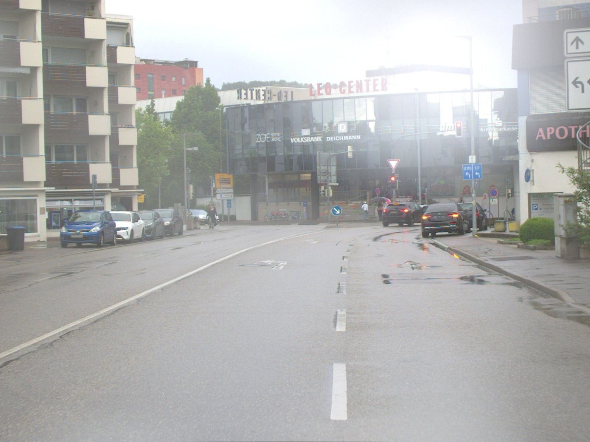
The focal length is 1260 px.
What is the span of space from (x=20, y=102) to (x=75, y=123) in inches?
448

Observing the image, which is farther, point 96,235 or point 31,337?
point 96,235

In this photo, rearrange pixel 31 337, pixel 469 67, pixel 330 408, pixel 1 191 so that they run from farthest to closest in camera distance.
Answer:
pixel 1 191
pixel 469 67
pixel 31 337
pixel 330 408

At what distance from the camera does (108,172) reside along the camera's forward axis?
238 feet

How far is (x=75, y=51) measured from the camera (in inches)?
2895

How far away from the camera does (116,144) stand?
241 ft

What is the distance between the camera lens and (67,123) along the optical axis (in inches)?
2792

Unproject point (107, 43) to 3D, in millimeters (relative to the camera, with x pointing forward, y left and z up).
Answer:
(73775, 10954, 10350)

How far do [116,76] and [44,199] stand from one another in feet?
45.7

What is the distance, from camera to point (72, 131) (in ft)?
233

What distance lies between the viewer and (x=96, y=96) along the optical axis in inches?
2930

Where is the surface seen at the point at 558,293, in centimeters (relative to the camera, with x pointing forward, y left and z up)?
(2039, -424, -116)

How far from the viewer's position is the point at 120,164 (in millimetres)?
73251

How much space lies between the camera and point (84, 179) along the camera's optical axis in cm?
7164

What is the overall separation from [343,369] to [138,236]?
45.7m

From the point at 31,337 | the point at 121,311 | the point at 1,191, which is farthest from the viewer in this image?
the point at 1,191

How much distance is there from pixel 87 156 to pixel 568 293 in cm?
5735

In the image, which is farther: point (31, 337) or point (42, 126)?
point (42, 126)

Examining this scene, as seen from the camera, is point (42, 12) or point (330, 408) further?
point (42, 12)

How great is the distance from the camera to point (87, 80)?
7213 cm

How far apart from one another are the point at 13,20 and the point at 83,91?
1235cm

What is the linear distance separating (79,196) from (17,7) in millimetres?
14610

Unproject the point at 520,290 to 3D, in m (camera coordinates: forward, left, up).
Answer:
(23.70, -4.21, -1.29)
